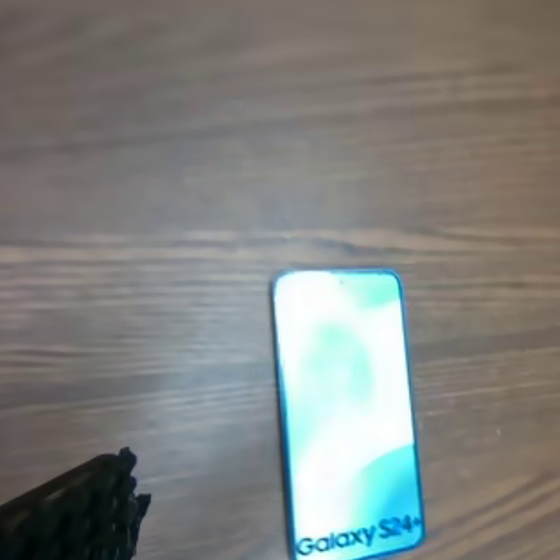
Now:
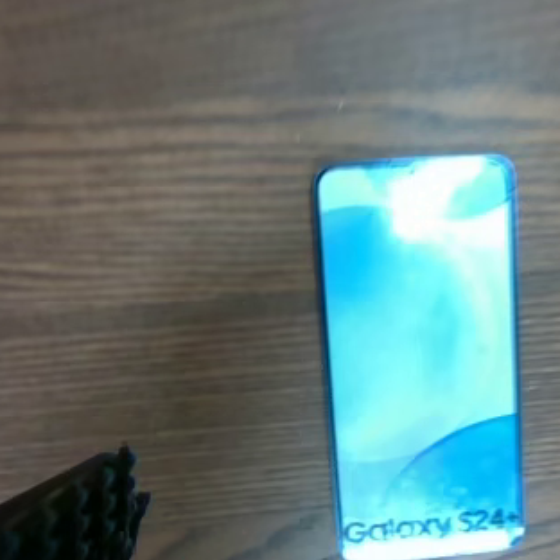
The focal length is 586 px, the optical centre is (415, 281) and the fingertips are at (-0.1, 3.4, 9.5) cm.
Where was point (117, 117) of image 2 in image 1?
[135, 240]
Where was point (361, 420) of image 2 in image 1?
[310, 454]
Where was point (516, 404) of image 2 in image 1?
[413, 438]
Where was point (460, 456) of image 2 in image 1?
[378, 478]
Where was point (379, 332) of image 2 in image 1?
[322, 386]
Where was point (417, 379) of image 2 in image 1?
[347, 421]
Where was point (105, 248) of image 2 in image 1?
[113, 332]
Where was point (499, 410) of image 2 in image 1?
[402, 442]
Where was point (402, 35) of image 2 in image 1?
[327, 195]
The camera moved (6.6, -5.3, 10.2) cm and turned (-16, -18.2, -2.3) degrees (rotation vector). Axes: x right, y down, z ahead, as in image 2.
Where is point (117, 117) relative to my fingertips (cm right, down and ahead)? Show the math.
Same point in image 1: (135, 240)
Lens distortion: small
Without the rotation = (135, 240) rotated by (16, 18.2, 2.3) degrees = (336, 71)
Shift in x = 336 − 117 = 219 px
Pixels from centre = 336 − 415 = -79 px
Depth = (focal length × move right − pixels from centre × move ahead) ÷ shift = (586 × 6.6 − (-79) × 10.2) ÷ 219 = (3867.6 − (-805.8)) ÷ 219 = 4673.4 ÷ 219 = 21.3 cm
Right of the camera = (x − centre x) × depth ÷ focal length = (117 − 415) × 21.3 ÷ 586 = -10.8 cm
Down from the camera = (y − centre y) × depth ÷ focal length = (117 − 281) × 21.3 ÷ 586 = -6.0 cm
From the fingertips = (right, down, depth) − fingertips = (-10.8, -6.0, 21.3) − (-0.1, 3.4, 9.5) = (-10.7, -9.4, 11.8) cm
Between the fingers? no
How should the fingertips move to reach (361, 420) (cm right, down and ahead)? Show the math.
Same point in image 1: (310, 454)
Lens distortion: small
Without the rotation = (310, 454) rotated by (16, 18.2, 2.3) degrees = (496, 283)
Shift in y = 283 − 420 = -137 px
Pixels from centre = 283 − 281 = 2 px
Depth = (focal length × move down − pixels from centre × move ahead) ÷ shift = (586 × (-5.3) − 2 × 10.2) ÷ (-137) = (-3105.8 − 20.4) ÷ (-137) = -3126.2 ÷ (-137) = 22.8 cm
Right of the camera = (x − centre x) × depth ÷ focal length = (361 − 415) × 22.8 ÷ 586 = -2.1 cm
Down from the camera = (y − centre y) × depth ÷ focal length = (420 − 281) × 22.8 ÷ 586 = 5.4 cm
From the fingertips = (right, down, depth) − fingertips = (-2.1, 5.4, 22.8) − (-0.1, 3.4, 9.5) = (-2.0, 2.0, 13.3) cm
Between the fingers? no
